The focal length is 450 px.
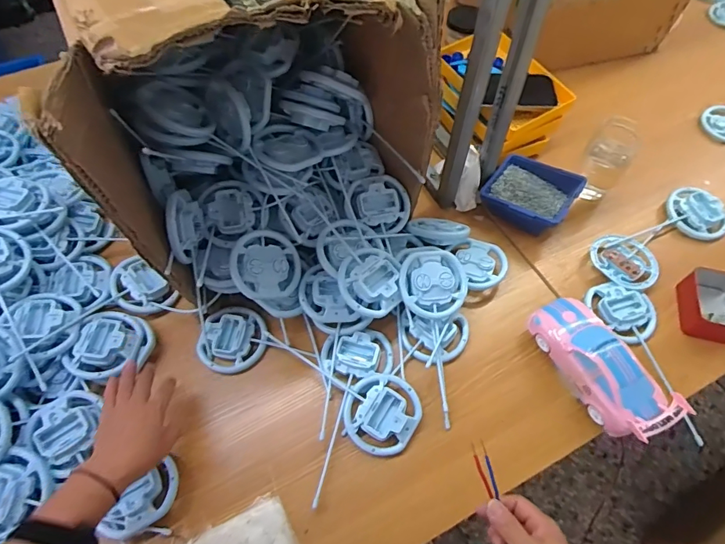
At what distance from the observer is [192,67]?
2.076ft

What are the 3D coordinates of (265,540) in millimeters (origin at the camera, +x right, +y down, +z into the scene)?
(-120, 331, 555)

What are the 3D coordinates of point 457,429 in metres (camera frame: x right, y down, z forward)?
(0.129, 0.213, 0.609)

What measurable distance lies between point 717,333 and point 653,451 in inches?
29.80

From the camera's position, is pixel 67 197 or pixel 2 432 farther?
pixel 67 197

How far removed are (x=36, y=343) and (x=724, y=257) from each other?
3.403 ft

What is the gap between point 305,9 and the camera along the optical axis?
1.275 feet

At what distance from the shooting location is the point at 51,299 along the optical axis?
652mm

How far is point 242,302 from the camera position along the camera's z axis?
725mm

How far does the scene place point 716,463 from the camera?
1.156m

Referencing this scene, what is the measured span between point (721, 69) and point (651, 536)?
3.665 ft

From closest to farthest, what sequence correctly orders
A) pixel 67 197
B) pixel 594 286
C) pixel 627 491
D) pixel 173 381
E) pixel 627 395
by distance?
pixel 627 395, pixel 173 381, pixel 594 286, pixel 67 197, pixel 627 491

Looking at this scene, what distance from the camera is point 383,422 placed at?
0.596 m

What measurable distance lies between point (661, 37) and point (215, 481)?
1204 mm

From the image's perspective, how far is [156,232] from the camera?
1.863 feet

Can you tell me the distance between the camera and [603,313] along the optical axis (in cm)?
67.2

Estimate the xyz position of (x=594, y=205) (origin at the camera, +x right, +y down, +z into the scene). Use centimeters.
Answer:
(41.9, -12.0, 81.2)

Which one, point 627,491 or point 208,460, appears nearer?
point 208,460

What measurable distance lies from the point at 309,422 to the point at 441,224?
0.372 meters

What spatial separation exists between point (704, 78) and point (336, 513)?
1093 mm

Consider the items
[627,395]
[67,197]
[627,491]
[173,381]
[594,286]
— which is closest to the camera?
[627,395]

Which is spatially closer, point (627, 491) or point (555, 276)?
point (555, 276)

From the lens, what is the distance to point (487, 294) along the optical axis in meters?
0.725
